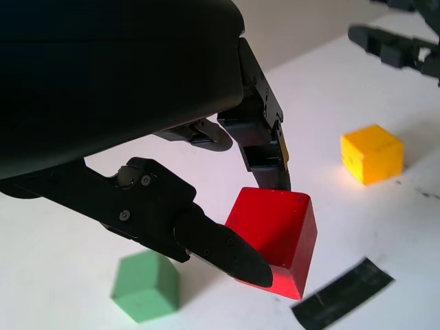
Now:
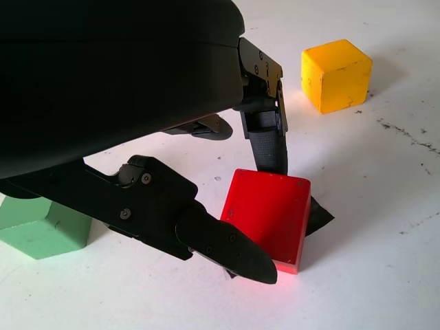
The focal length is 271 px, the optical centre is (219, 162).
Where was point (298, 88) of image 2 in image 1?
[340, 164]
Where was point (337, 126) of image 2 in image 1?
[380, 195]
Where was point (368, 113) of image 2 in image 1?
[406, 183]
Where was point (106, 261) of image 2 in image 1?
[197, 323]
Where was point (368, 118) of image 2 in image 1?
[407, 187]
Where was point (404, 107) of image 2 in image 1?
[438, 176]
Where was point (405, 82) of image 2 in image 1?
[435, 153]
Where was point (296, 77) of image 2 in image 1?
[336, 153]
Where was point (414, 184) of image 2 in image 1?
out of view
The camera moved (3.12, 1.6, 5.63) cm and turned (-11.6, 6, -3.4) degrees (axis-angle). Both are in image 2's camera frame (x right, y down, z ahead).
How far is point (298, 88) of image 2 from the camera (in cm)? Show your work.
Same point in image 1: (340, 164)
Lens distortion: small
Without the rotation = (340, 164) rotated by (11.6, -6, 3.4) degrees = (310, 116)
Disparity in y = 116 - 88 = 28 px
Pixels from centre = 116 - 162 = -46 px
Depth = (focal length × move down - pixels from centre × move ahead) / disparity = (271 × 1.6 - (-46) × 5.63) / 28 = (433.6 - (-258.98)) / 28 = 692.58 / 28 = 24.7 cm
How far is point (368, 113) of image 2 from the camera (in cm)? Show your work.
Same point in image 1: (406, 183)
Lens distortion: small
Without the rotation = (406, 183) rotated by (11.6, -6, 3.4) degrees = (367, 138)
Disparity in y = 138 - 113 = 25 px
Pixels from centre = 138 - 162 = -24 px
Depth = (focal length × move down - pixels from centre × move ahead) / disparity = (271 × 1.6 - (-24) × 5.63) / 25 = (433.6 - (-135.12)) / 25 = 568.72 / 25 = 22.7 cm
